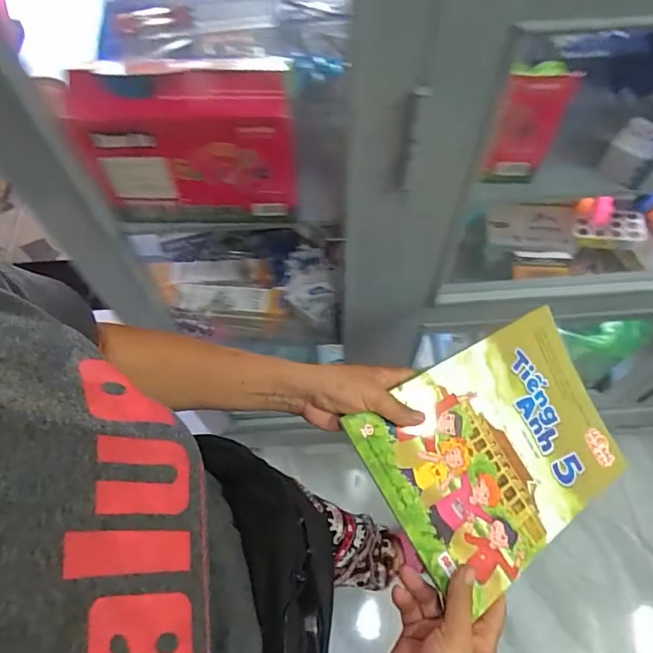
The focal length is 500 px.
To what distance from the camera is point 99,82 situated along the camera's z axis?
1.407 ft

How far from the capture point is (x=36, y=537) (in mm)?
217

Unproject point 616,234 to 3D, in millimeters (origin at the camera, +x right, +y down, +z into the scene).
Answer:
(470, -150, 806)

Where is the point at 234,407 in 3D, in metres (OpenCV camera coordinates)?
(-0.088, 0.077, 0.473)

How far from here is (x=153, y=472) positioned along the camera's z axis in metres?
0.28

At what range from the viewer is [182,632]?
0.25m

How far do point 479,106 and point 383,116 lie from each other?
0.07m

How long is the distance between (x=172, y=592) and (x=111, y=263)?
1.460 feet

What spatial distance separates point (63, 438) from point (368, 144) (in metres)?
0.33

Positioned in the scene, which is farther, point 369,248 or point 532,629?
point 532,629

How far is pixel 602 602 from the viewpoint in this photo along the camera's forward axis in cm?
117.9

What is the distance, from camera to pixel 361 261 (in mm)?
570

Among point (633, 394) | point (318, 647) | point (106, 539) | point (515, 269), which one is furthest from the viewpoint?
point (633, 394)

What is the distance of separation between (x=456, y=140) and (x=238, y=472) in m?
0.34

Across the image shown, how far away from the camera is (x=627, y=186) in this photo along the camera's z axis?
0.55 meters

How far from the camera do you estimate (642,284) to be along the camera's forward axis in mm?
682

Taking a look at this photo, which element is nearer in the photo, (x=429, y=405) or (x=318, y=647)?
(x=318, y=647)

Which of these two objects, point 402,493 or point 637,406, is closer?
point 402,493

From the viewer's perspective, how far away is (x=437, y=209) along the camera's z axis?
0.49 m

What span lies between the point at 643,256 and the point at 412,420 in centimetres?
58.7

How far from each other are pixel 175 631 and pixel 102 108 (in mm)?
409

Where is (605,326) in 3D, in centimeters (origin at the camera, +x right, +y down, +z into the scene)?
(56.5, 0.1, 100.8)

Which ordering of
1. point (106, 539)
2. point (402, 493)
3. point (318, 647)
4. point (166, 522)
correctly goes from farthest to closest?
1. point (402, 493)
2. point (318, 647)
3. point (166, 522)
4. point (106, 539)
